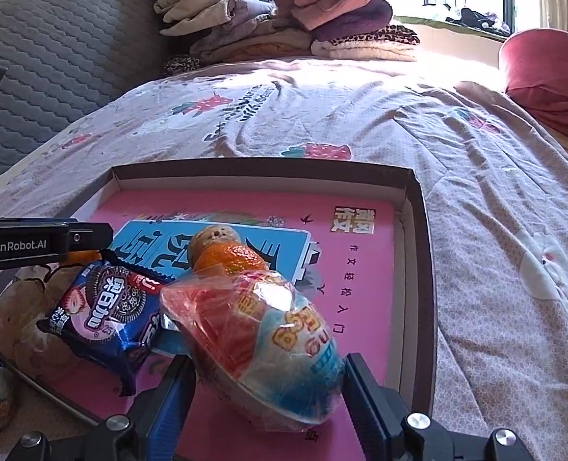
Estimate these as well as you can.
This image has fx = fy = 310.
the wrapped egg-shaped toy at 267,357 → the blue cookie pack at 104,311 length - 9.2 cm
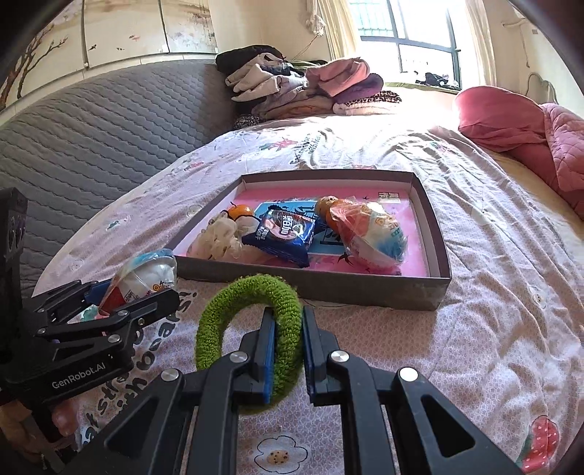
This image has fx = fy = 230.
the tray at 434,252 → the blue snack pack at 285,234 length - 14.8 cm
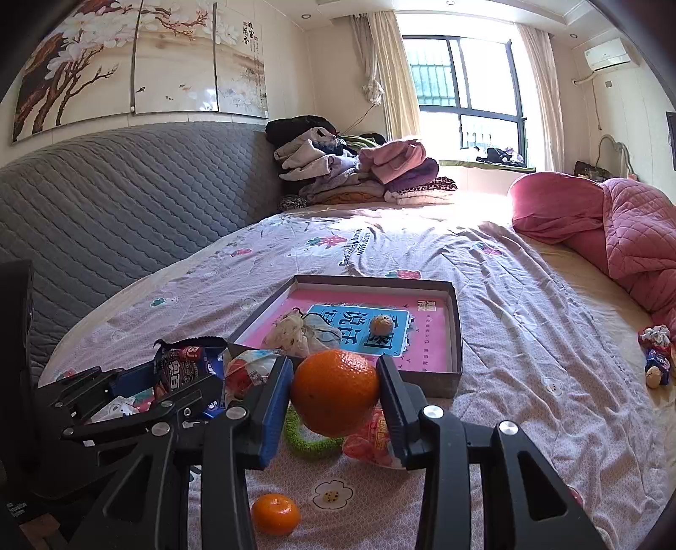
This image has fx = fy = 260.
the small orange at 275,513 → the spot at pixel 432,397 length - 20.0 cm
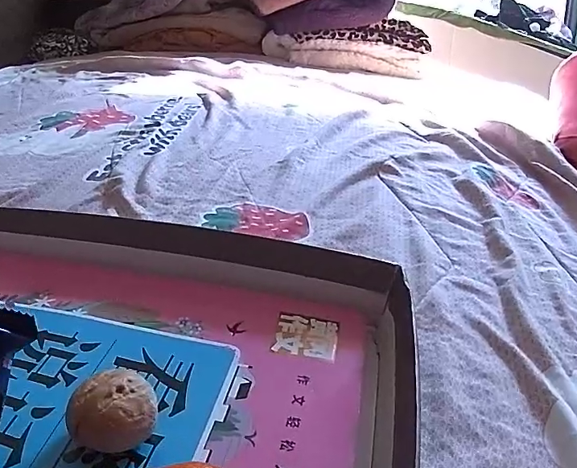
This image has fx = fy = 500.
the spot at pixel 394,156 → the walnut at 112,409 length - 39.3 cm
